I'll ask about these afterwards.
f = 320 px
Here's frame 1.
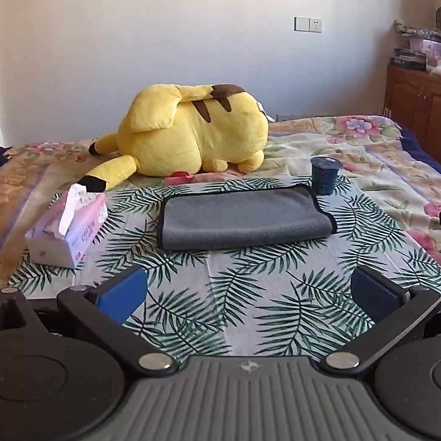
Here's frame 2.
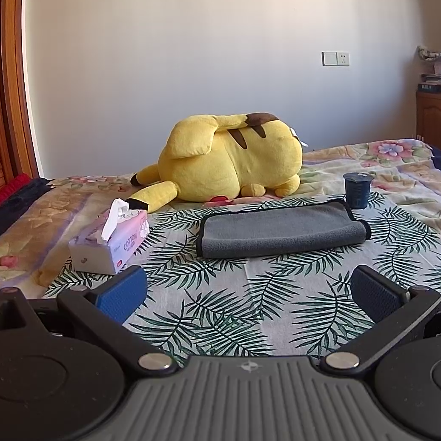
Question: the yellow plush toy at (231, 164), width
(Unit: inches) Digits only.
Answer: 8.5

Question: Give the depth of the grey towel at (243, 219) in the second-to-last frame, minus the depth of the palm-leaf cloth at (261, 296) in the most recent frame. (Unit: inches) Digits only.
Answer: 5.5

